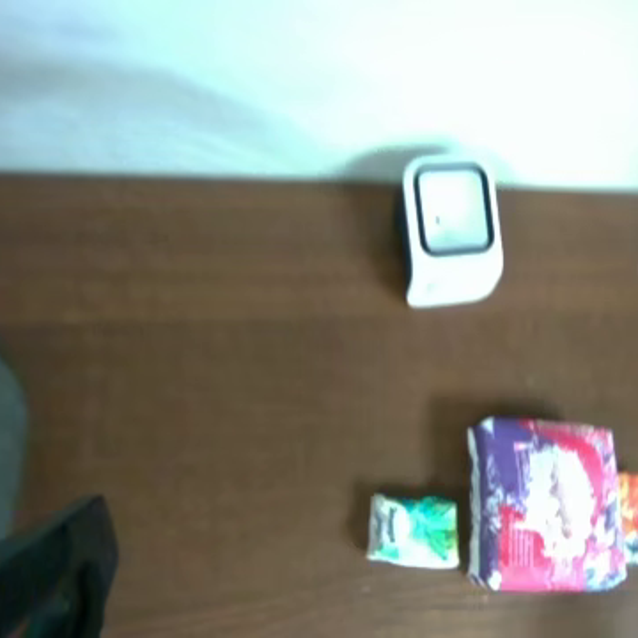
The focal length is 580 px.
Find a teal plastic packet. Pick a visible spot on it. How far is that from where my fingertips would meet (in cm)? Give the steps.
Where the fingertips would meet: at (398, 524), depth ≈ 9.5 cm
Teal plastic packet: at (412, 541), depth ≈ 46.0 cm
Forward = object depth − fingertip depth = 46.0 − 9.5 = 36.5 cm
Right of the fingertips ≈ 0.7 cm
Down from the fingertips ≈ 14.3 cm
Distance = √(forward² + right² + down²) = √(36.5² + 0.7² + 14.3²) = 39.2 cm
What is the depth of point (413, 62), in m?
0.469
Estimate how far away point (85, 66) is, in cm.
43.8
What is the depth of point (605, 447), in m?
0.502
